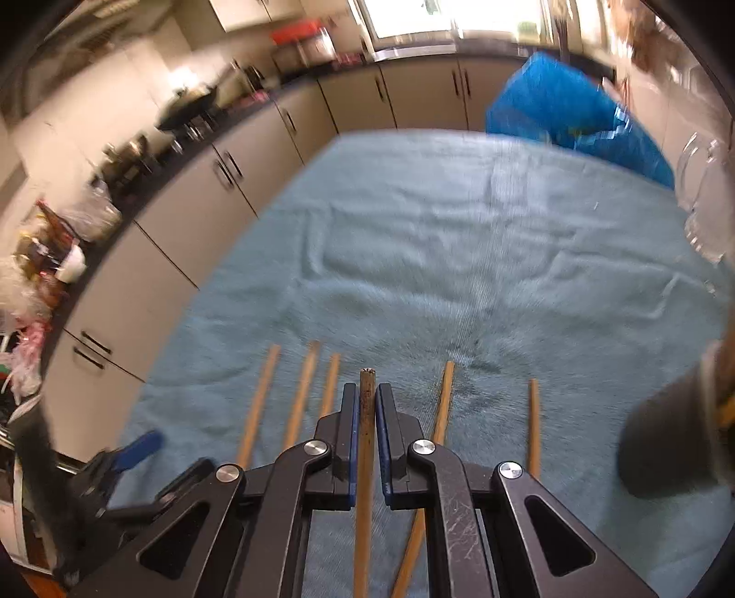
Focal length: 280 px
Input: Could you work out the distance between the point at x=249, y=107 and the point at x=163, y=397? I need it in mm.
Output: about 1213 mm
Input: Could you work out the distance between the point at x=262, y=152 and the point at x=328, y=474? I need it in mm.
Output: about 1241 mm
Input: Could you work out the distance between the point at x=188, y=422 and the point at x=304, y=324? I need it in mm.
Output: about 145 mm
Input: Find the depth of the point at x=328, y=474. I need it in mm.
Output: about 72 mm
